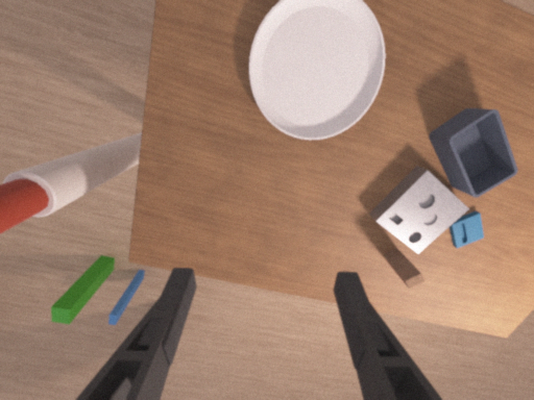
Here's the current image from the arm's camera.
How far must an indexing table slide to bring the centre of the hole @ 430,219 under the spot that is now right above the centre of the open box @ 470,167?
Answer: About 14 centimetres
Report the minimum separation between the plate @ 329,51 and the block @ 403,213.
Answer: About 16 centimetres
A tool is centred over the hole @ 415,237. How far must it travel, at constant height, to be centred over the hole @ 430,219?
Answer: About 5 centimetres
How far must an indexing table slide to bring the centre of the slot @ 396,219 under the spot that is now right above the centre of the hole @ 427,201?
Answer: About 7 centimetres
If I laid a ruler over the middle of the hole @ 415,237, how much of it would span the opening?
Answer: About 3 centimetres
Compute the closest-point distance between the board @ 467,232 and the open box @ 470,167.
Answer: About 7 centimetres
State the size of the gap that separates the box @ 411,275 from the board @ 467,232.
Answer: About 12 centimetres
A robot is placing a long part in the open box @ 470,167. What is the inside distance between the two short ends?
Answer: About 13 centimetres
